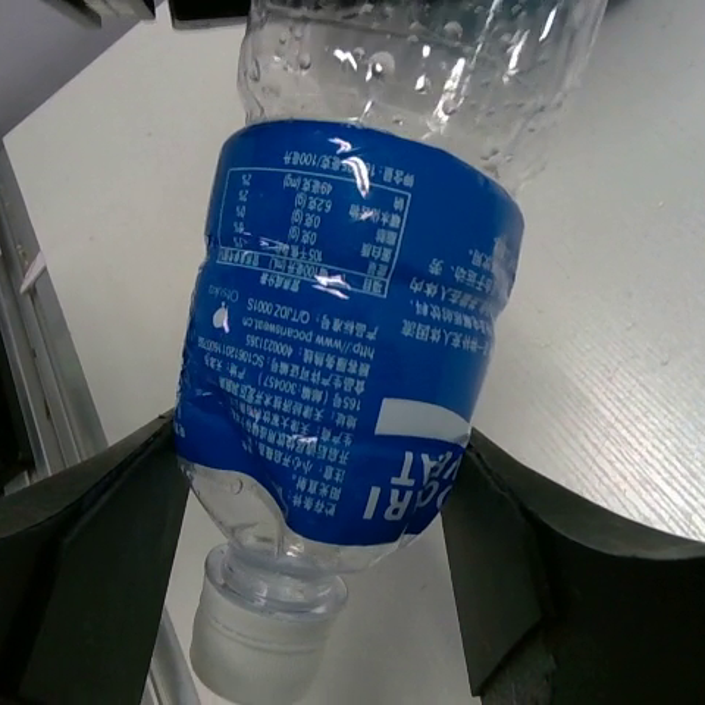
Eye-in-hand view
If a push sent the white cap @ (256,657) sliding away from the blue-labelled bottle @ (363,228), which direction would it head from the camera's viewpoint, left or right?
Left
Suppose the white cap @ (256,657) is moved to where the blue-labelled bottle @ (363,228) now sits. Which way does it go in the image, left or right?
Right
